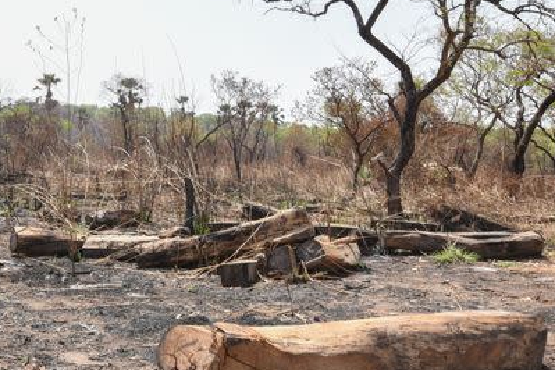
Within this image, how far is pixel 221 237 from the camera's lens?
21.8ft

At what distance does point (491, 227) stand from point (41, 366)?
7734mm

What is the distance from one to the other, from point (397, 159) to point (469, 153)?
14058 millimetres

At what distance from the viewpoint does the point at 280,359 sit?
2.75 m

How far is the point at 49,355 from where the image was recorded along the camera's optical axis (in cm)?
361

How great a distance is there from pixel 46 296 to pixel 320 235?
134 inches

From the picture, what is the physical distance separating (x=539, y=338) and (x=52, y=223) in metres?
6.25

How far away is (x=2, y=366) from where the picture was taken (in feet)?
11.1

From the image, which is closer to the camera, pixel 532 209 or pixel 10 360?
pixel 10 360

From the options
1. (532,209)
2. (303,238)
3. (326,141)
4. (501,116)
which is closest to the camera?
(303,238)

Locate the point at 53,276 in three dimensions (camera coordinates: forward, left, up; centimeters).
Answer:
(606, 217, -89)

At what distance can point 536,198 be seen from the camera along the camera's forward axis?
13303 millimetres

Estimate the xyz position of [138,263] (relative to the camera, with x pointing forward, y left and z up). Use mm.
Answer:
(6756, 1487, -836)

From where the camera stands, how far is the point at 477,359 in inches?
129

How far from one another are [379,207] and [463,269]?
10.9 ft

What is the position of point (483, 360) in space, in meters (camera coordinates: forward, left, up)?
(3.30, -0.96, -0.83)

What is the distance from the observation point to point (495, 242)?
809 centimetres

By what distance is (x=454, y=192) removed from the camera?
12.9 metres

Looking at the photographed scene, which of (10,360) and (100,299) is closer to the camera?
(10,360)

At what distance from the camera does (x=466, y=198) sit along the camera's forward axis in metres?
12.3

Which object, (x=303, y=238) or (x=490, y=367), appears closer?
(x=490, y=367)

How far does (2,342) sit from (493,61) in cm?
1998

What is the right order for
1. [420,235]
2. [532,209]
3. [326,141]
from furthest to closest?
[326,141]
[532,209]
[420,235]
